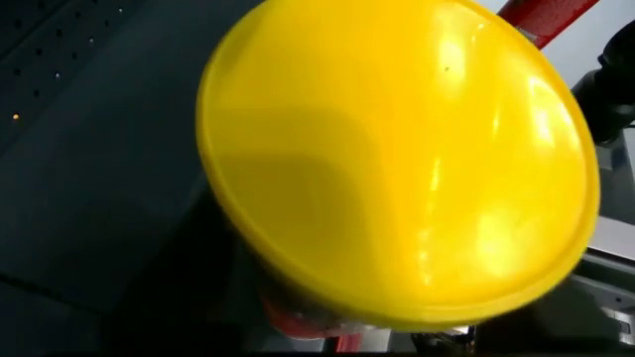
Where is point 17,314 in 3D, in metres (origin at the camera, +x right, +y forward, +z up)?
(-0.192, 0.209, -0.083)

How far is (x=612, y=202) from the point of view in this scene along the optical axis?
0.42 metres

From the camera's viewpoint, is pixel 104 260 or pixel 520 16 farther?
pixel 520 16

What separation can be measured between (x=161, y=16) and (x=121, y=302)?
0.30 metres

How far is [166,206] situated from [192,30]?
0.676 feet

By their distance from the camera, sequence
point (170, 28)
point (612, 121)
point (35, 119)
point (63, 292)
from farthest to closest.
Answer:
point (612, 121) → point (170, 28) → point (35, 119) → point (63, 292)

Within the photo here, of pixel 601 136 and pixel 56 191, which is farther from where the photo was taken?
pixel 601 136

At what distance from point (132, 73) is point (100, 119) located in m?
0.06

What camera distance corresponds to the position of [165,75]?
31.2cm

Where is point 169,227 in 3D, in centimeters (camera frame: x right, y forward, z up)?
(-11.2, 24.8, -3.2)

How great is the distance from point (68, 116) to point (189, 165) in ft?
0.37

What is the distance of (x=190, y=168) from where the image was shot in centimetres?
27.2

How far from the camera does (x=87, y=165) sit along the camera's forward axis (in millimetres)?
259

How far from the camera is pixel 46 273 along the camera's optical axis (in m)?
0.22

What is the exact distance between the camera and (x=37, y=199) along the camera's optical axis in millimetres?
242

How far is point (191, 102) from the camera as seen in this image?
30.1 cm

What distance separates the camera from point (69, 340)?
0.21 metres

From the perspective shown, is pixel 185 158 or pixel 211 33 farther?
pixel 211 33

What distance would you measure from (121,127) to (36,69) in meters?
0.08

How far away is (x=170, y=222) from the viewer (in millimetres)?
250

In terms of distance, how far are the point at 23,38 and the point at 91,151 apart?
0.10 metres

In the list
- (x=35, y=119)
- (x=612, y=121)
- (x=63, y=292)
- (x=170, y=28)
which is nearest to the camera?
(x=63, y=292)

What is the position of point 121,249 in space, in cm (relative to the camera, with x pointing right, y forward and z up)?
(-14.1, 23.6, -4.6)
